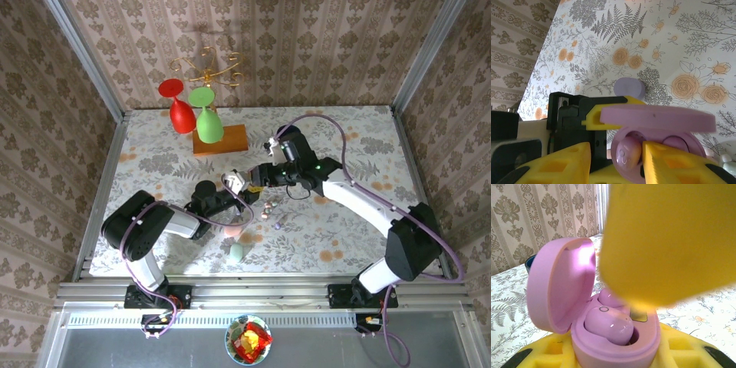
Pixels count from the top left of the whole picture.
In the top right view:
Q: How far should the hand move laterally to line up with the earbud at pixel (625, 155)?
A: Should be 5 millimetres to the right.
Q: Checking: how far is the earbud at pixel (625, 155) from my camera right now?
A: It's roughly 92 millimetres from the lens.
